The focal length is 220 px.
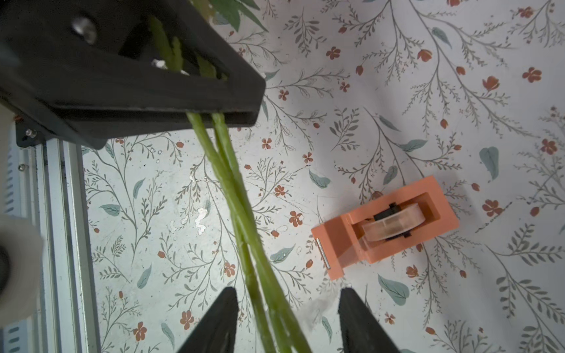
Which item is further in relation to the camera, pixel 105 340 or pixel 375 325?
pixel 105 340

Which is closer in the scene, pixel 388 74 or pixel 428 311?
pixel 428 311

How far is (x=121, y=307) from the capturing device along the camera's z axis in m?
0.284

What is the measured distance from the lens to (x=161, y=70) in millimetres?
80

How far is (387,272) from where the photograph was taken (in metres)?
0.228

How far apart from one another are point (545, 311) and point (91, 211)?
0.529 meters

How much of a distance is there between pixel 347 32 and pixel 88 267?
44.6 cm

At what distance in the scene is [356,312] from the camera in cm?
7.7

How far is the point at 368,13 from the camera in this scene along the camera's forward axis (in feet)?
0.908

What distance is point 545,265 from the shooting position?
202mm

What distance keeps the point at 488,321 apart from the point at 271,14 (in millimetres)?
414

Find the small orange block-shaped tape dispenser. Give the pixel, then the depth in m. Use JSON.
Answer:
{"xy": [385, 228], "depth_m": 0.176}

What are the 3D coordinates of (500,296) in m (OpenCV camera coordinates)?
(0.211, 0.108, 0.205)

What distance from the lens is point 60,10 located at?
0.224 ft

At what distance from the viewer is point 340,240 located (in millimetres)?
210

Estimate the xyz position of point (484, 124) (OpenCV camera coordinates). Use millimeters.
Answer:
(220, -53, 231)

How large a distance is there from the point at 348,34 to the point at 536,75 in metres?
0.207

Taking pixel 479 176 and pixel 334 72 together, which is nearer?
pixel 479 176
